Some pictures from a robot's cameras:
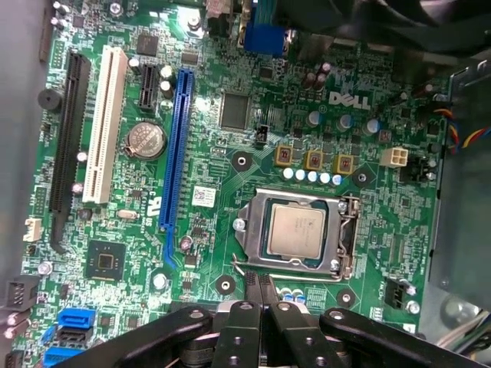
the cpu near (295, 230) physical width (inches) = 1.3
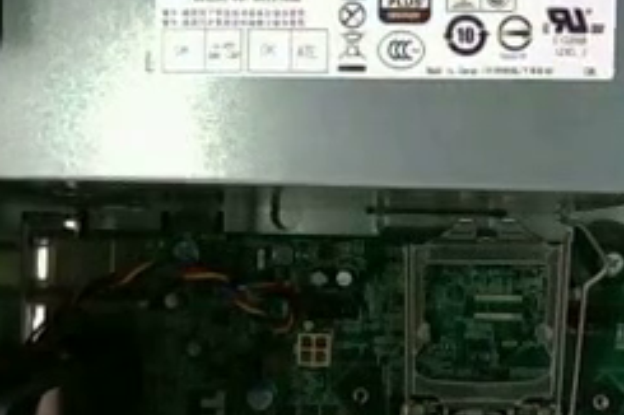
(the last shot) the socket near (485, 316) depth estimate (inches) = 12.3
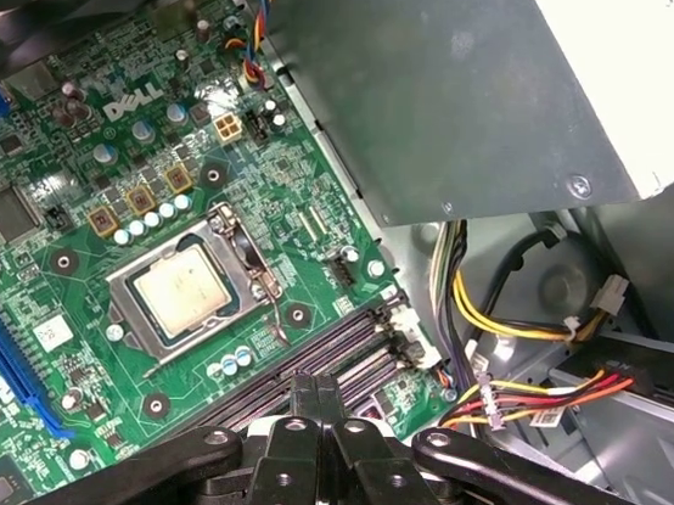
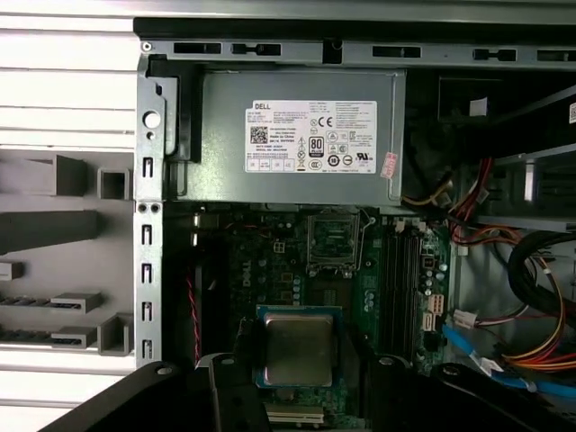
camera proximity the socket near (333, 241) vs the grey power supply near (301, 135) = grey power supply
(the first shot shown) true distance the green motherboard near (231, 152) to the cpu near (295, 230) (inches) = 2.4
